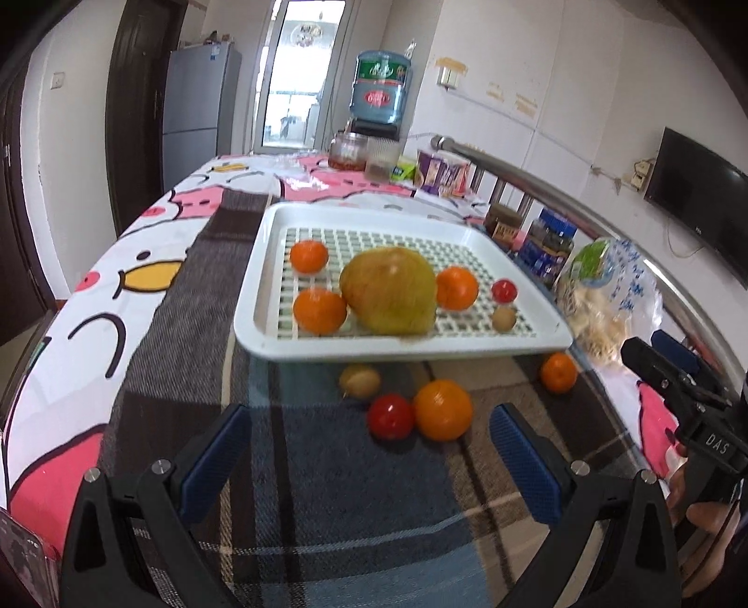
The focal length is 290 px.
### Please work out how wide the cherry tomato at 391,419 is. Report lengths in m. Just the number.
0.029

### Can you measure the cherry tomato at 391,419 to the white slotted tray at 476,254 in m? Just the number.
0.322

